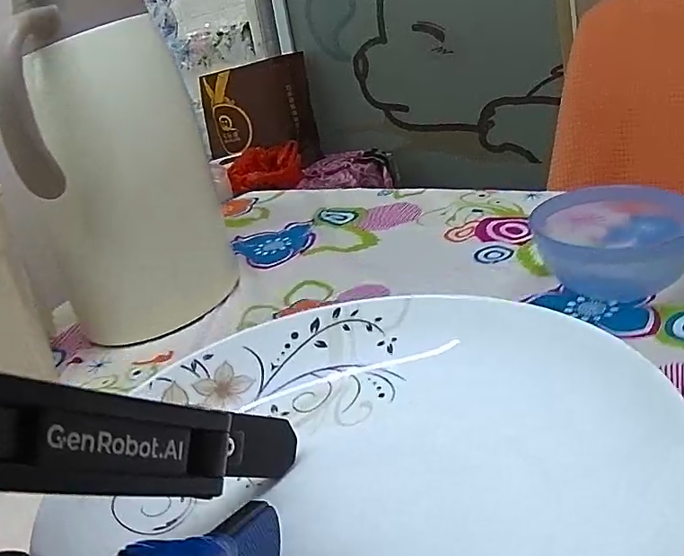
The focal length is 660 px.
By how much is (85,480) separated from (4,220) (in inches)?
12.92

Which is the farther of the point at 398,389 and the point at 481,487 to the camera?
the point at 398,389

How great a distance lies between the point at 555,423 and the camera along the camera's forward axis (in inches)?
6.31

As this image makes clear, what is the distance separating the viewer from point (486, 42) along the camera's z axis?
150.5 centimetres

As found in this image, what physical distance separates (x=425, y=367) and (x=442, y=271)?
26.0 centimetres

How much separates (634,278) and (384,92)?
1.465 metres

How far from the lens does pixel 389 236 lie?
0.525 m

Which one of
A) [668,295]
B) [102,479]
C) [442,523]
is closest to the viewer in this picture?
[102,479]

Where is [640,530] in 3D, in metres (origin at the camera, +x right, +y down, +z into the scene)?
(0.060, 0.052, 0.121)

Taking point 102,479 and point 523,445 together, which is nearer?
point 102,479

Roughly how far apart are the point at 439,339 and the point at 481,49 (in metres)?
1.475

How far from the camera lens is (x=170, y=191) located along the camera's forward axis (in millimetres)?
438

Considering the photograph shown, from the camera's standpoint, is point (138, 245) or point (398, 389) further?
point (138, 245)

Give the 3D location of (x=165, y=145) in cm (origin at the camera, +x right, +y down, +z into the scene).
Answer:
(-11.9, -8.8, 43.1)

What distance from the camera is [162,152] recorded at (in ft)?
1.409

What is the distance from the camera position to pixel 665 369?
11.50 inches

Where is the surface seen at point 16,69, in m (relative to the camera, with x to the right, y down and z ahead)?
(-0.191, -0.120, 0.341)

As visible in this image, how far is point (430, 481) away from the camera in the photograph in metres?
0.163

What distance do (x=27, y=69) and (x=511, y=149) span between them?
1371 mm

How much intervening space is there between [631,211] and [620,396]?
282 mm

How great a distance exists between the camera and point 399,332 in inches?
7.80

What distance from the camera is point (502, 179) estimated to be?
1642 millimetres

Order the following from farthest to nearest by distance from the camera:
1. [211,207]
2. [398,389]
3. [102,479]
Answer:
[211,207] → [398,389] → [102,479]
